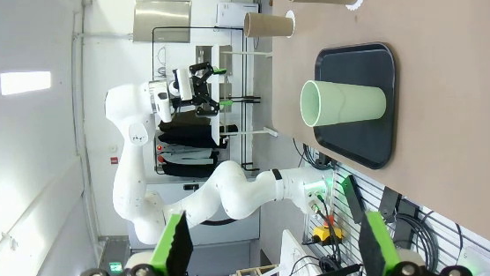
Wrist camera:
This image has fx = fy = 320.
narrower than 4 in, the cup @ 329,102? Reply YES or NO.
YES
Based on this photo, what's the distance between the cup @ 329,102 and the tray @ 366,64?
The Euclidean distance from the cup @ 329,102 to the tray @ 366,64 measures 7.2 in.
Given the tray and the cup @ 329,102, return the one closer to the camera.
Of the tray and the cup @ 329,102, the lower depth value goes to the cup.
